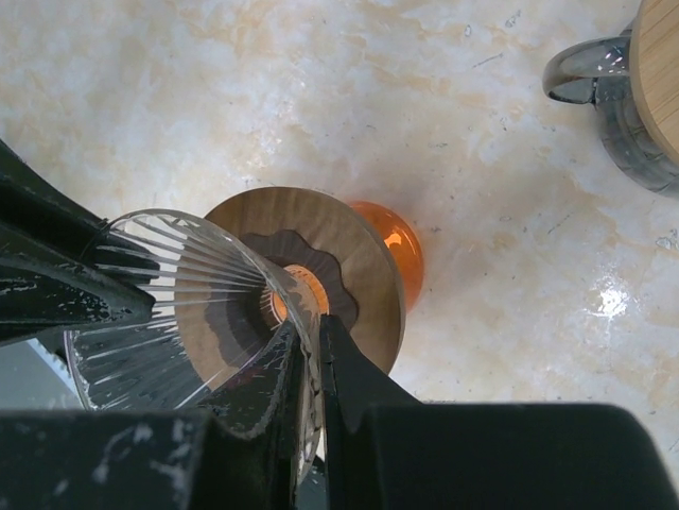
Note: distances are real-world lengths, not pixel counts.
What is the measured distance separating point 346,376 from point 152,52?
1.132 feet

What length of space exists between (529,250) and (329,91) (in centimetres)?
16.5

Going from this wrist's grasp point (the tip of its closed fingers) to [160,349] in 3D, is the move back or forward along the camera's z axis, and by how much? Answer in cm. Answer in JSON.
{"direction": "forward", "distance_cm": 2.4}

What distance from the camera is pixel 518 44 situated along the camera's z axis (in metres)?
0.271

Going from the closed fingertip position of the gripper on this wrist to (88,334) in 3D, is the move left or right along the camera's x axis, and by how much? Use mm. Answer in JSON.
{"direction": "left", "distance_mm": 80}

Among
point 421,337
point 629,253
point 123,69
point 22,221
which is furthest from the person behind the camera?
point 123,69

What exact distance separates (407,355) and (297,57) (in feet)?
0.712

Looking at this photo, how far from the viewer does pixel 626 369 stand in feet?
0.904

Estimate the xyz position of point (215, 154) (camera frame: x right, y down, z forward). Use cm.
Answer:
(-9.3, -7.5, 34.2)

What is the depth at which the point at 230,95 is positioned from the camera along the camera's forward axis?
33.2cm

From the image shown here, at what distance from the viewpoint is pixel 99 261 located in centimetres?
14.5

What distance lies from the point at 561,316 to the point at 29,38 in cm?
47.0

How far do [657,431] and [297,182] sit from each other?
0.274 metres

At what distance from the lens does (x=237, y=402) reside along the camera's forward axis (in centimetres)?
7.7

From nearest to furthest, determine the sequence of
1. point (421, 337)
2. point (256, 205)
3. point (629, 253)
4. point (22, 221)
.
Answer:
1. point (22, 221)
2. point (256, 205)
3. point (629, 253)
4. point (421, 337)

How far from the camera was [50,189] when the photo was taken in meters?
0.132

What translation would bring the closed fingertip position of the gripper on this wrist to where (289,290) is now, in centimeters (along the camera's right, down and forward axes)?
(-0.9, -1.0, 0.3)

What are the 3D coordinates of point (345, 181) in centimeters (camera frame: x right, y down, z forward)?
(0.4, -5.0, 31.4)

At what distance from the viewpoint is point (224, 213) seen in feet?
0.604

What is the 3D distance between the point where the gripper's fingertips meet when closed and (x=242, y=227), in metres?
0.056

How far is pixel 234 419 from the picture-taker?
0.068 meters

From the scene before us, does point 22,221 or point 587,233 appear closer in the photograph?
point 22,221

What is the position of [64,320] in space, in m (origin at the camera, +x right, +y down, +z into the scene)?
(-0.085, 0.020, 0.138)

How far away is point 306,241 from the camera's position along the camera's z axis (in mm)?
175

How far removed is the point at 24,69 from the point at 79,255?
35.2 cm

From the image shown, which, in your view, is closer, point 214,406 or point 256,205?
point 214,406

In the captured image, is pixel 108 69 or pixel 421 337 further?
pixel 108 69
